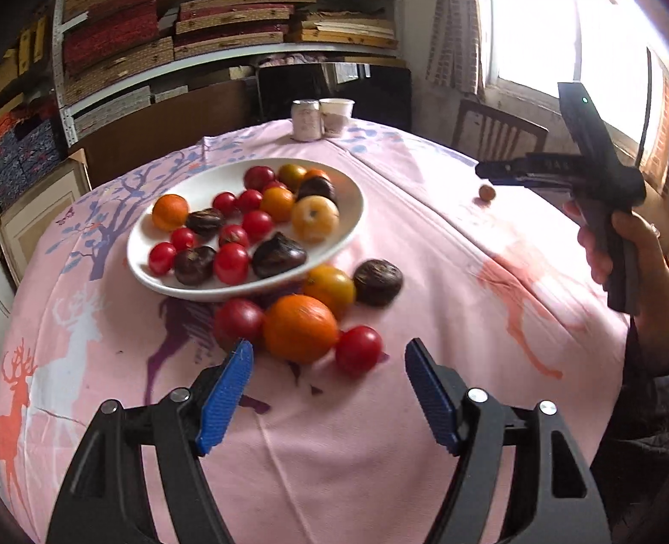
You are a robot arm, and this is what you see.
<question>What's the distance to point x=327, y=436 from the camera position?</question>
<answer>About 13.0cm.</answer>
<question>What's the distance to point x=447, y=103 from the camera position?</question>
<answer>About 123.8cm.</answer>
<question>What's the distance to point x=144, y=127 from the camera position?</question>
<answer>About 79.7cm.</answer>
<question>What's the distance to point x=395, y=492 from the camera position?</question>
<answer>About 10.3cm.</answer>
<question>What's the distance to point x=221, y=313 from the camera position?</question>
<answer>About 15.5cm.</answer>
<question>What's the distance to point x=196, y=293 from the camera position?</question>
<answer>About 16.2cm.</answer>
